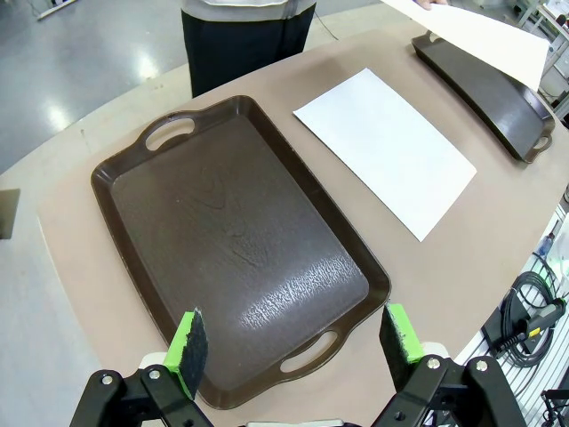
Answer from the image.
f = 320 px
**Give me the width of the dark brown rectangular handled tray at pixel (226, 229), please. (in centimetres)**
28.7 centimetres

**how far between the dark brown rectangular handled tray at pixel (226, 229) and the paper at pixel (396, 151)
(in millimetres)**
317 millimetres

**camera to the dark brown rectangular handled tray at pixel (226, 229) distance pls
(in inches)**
17.3 inches

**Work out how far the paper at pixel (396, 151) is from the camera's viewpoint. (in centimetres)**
52.8 centimetres

